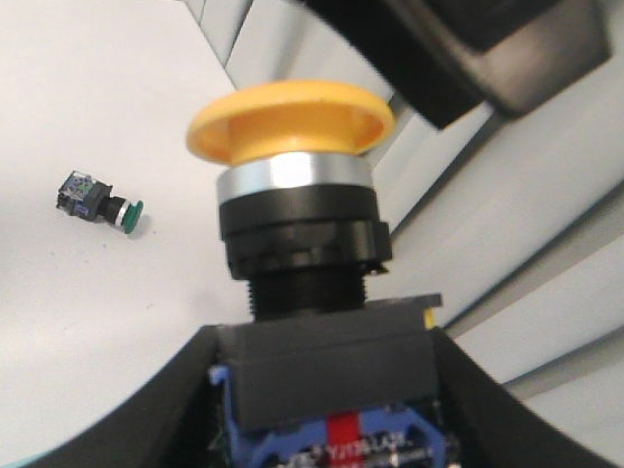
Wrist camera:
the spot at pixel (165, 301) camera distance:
56.8 centimetres
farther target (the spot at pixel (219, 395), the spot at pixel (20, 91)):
the spot at pixel (20, 91)
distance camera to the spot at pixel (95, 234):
57.1 centimetres
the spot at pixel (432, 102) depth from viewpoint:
12.0 centimetres
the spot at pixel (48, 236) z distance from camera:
54.5 centimetres
